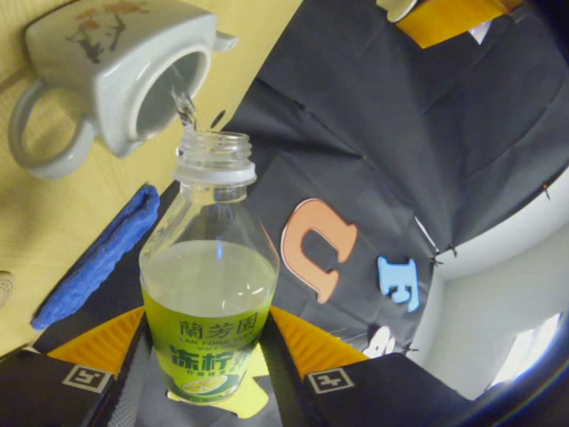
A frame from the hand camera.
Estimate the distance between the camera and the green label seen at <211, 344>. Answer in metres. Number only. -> 0.098
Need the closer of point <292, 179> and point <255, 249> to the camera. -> point <255, 249>
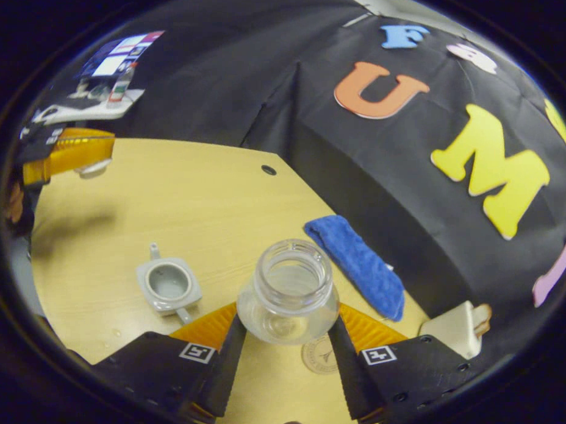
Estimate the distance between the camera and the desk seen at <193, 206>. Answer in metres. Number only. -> 0.315
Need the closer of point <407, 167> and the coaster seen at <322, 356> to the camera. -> coaster seen at <322, 356>
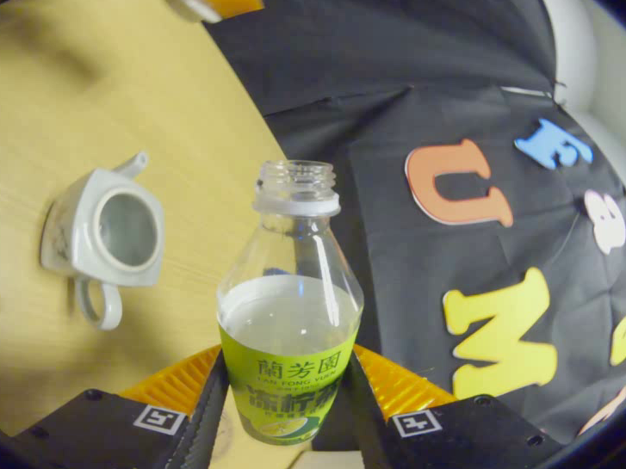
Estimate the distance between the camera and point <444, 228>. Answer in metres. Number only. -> 0.651
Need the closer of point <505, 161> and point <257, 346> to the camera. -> point <257, 346>
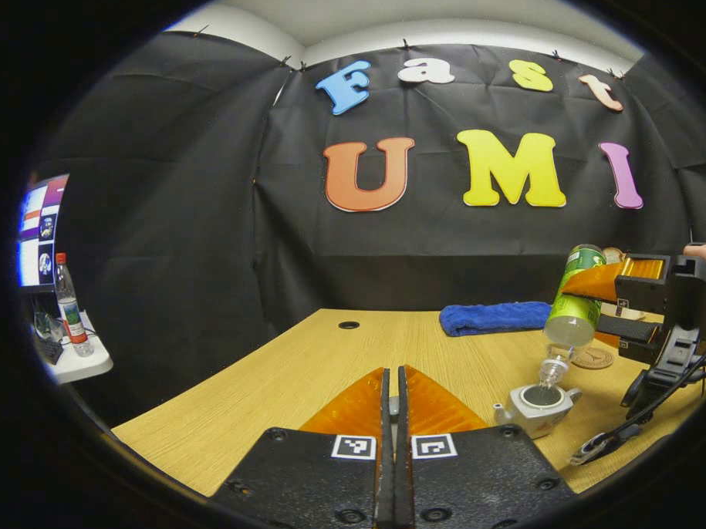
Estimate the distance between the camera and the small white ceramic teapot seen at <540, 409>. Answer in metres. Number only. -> 0.121
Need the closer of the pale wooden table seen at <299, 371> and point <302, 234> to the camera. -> pale wooden table seen at <299, 371>
